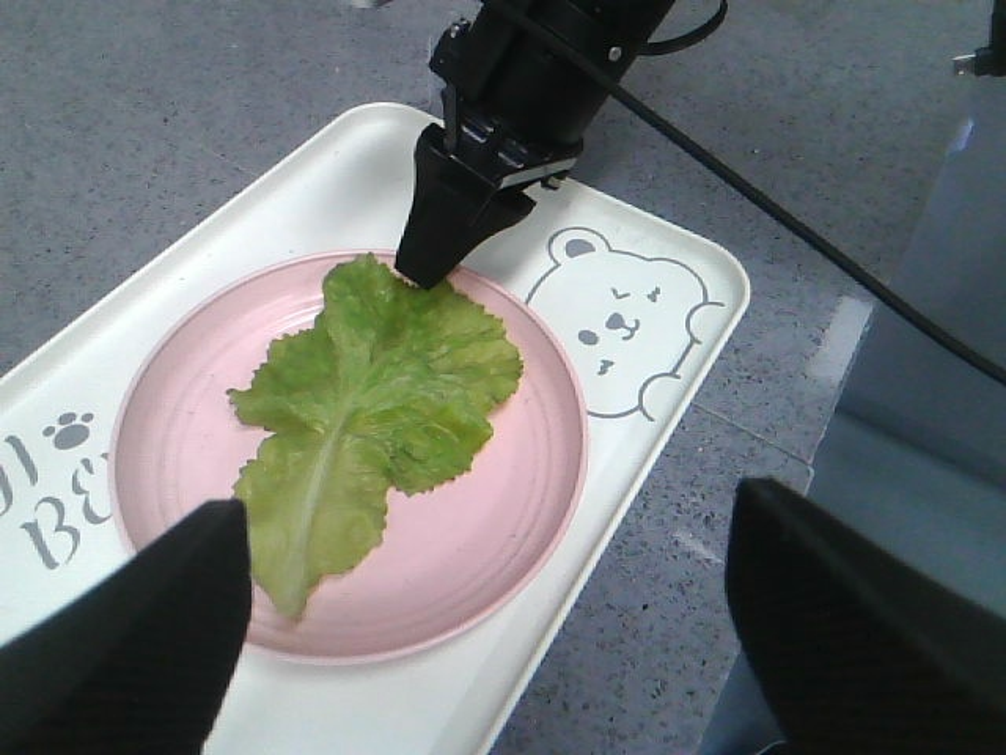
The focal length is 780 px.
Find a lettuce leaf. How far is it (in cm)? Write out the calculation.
Pixel: (374, 400)
Edge pixels: (265, 360), (420, 492)
Apparent size = √((420 - 265)² + (492 - 360)²) = 204 px
True size ≈ 9.7 cm
Distance from the camera = focal length × true size / apparent size = 780 × 9.7 / 204 = 37.1 cm
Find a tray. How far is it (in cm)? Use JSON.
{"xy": [640, 298], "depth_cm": 41.3}
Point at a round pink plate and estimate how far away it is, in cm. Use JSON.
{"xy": [466, 543], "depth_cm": 32.7}
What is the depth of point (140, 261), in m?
0.42
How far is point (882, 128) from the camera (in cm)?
51.3
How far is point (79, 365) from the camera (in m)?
0.37
